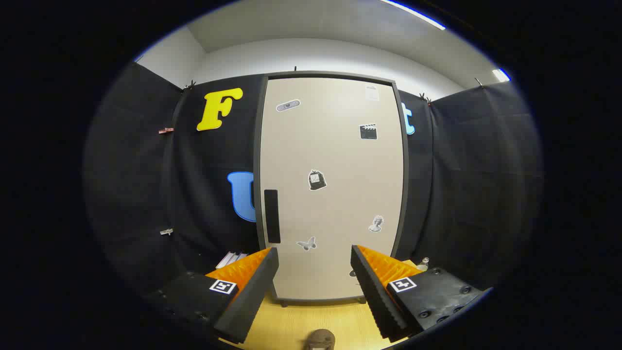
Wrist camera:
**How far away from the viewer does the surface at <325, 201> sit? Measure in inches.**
About 14.3 in from the camera.

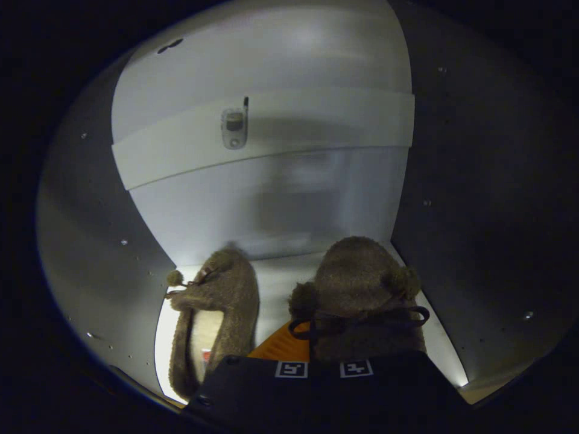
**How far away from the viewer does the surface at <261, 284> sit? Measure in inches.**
About 9.5 in from the camera.

